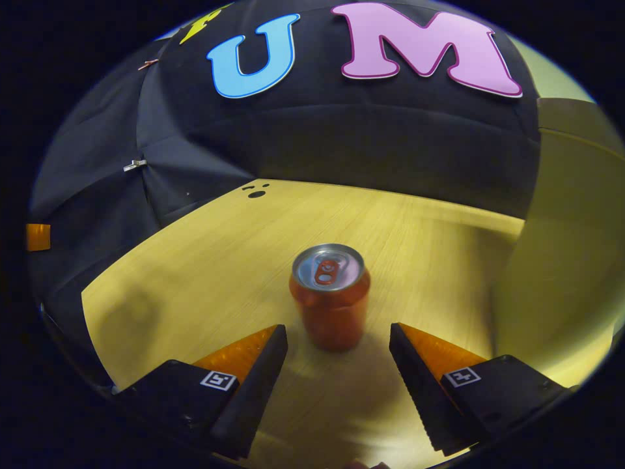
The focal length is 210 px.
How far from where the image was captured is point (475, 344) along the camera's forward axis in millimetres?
149

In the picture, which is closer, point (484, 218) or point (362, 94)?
point (362, 94)

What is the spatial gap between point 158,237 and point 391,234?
0.589m

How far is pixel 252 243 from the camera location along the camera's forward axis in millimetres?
384

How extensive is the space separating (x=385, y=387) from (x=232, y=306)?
8.62 inches

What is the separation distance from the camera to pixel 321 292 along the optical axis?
0.135m

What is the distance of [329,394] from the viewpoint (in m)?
0.141

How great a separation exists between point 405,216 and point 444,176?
152mm

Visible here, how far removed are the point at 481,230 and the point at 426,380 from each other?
410 mm

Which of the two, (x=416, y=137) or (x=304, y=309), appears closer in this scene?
(x=304, y=309)

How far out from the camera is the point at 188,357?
180 millimetres

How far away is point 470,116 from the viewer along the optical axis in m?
0.247

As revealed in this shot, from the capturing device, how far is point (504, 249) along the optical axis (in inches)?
10.56

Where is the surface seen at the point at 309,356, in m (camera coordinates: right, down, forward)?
(-0.007, 0.144, 0.184)

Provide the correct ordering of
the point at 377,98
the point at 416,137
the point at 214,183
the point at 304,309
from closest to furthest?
1. the point at 304,309
2. the point at 377,98
3. the point at 416,137
4. the point at 214,183

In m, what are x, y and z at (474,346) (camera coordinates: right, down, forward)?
(0.180, 0.145, 0.147)

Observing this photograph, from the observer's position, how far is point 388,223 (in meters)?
0.393

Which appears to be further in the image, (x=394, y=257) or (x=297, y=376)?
(x=394, y=257)

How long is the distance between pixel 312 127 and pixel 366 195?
24.6cm

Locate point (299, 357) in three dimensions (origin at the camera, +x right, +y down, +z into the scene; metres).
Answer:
(-0.018, 0.147, 0.184)

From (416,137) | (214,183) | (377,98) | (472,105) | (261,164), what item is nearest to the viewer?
(472,105)

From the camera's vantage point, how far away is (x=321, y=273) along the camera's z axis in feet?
0.486

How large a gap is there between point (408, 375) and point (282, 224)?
388 mm
